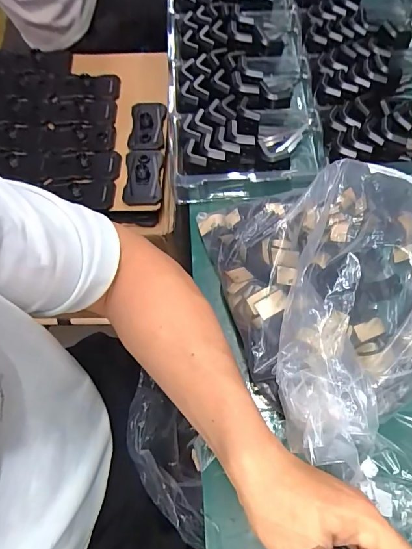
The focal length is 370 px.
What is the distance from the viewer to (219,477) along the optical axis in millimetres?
311

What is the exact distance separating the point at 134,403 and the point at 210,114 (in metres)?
0.362

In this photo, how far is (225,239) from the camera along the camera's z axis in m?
0.384

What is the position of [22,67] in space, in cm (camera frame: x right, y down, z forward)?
(-31.1, -35.7, 78.1)

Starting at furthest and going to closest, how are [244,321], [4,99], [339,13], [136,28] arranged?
1. [136,28]
2. [4,99]
3. [339,13]
4. [244,321]

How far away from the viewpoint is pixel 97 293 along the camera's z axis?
0.333 meters

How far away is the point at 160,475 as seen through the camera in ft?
1.513

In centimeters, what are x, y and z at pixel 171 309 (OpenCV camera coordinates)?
(-2.5, 3.5, 32.7)

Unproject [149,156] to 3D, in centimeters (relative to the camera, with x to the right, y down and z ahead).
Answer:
(-8.1, -18.4, 66.3)

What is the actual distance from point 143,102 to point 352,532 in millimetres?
723

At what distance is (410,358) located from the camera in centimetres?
28.7

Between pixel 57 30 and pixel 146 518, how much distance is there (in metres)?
1.018

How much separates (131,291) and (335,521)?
24.0 cm

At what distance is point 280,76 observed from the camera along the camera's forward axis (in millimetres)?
533

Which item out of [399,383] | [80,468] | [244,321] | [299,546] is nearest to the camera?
[299,546]

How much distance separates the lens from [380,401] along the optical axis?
0.290m

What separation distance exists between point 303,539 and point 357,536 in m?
0.038

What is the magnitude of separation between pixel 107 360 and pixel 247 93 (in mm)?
397

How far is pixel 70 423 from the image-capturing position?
1.295 feet

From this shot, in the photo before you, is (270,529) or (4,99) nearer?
(270,529)

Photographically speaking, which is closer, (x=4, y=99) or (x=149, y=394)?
(x=149, y=394)

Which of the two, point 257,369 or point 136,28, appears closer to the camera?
point 257,369

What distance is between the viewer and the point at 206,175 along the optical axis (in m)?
0.437
